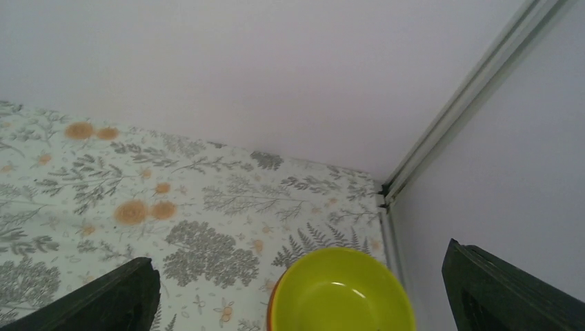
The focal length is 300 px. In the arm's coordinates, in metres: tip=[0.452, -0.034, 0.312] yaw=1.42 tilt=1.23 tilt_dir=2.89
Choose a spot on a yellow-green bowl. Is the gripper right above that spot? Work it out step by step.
Yellow-green bowl: at (338, 293)
Spot straight below the gripper: below the picture
Gap right in the picture ~ 0.086 m
Gap up in the picture ~ 0.070 m
Picture right, in the arm's axes = (cos(yaw), sin(yaw)) = (cos(1.42), sin(1.42)) = (0.150, 0.989)
Picture up, in the arm's axes = (-sin(yaw), cos(yaw)) = (-0.989, 0.150)
Move = gap right * picture right + gap up * picture up = 0.086 * (0.150, 0.989) + 0.070 * (-0.989, 0.150) = (-0.056, 0.096) m
Target = tip + move = (0.452, -0.034) + (-0.056, 0.096) = (0.396, 0.062) m
Distance to move = sqrt((-0.056)**2 + 0.096**2) = 0.111 m
Lined up (within 0.02 m)? 0.111 >= 0.02, so no
